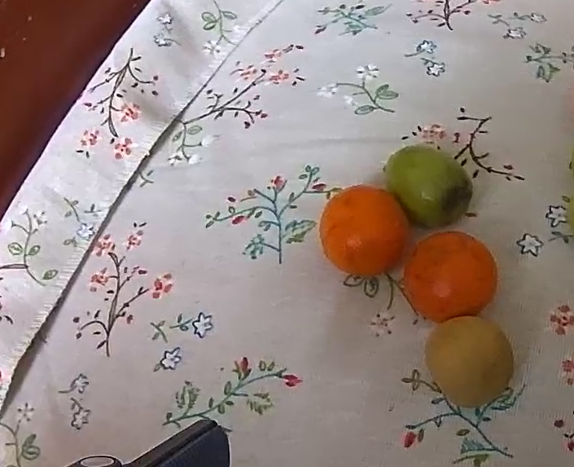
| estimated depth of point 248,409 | 21.2 cm |
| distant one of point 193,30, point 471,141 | point 193,30 |
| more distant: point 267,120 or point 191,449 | point 267,120 |
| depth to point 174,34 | 31.9 cm |
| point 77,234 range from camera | 28.0 cm |
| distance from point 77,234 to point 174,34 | 12.0 cm |
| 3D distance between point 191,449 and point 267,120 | 19.3 cm |
